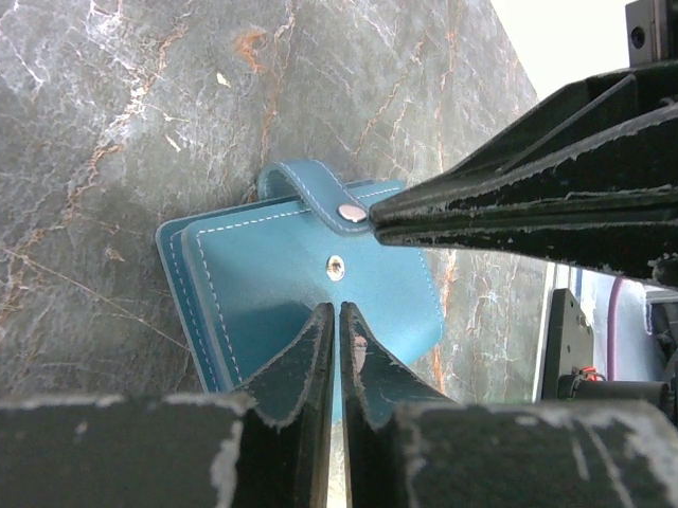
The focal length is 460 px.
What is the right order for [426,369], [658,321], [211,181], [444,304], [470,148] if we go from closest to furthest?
[211,181], [426,369], [444,304], [470,148], [658,321]

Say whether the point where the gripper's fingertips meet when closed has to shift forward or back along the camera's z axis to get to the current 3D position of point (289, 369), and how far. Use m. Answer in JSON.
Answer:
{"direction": "back", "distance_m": 0.059}

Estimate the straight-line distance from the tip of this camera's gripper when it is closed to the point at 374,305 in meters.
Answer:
0.02

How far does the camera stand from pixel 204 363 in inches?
5.04

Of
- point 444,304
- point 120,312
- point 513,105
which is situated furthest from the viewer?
point 513,105

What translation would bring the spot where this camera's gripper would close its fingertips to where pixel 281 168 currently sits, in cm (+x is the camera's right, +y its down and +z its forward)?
(-1.8, -4.8, 0.4)

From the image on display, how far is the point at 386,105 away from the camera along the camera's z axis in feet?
0.75

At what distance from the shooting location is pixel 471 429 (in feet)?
0.11

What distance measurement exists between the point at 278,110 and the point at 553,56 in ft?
1.15

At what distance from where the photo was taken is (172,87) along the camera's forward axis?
5.60 inches

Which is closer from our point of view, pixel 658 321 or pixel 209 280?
pixel 209 280

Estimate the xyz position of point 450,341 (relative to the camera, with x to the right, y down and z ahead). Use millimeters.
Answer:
(58, 45, 236)

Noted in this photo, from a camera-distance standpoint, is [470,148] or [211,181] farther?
[470,148]

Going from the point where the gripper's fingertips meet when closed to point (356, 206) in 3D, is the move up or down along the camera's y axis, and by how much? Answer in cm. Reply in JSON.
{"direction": "up", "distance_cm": 3.4}

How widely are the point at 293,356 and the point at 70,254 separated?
0.06 m

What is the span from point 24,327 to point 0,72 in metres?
0.06

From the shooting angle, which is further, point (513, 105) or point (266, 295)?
point (513, 105)

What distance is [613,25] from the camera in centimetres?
38.1

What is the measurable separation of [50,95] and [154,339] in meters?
0.07

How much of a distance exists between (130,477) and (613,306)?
537mm

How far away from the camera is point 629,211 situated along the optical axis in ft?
0.32

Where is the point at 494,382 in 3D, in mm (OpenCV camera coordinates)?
(90, 75, 264)

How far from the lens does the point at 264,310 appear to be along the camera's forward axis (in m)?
0.13

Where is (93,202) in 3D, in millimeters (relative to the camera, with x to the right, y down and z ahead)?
(-64, -13, 120)

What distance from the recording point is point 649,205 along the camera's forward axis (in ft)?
0.31

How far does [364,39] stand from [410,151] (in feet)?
0.20

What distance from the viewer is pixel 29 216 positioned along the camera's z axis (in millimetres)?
108
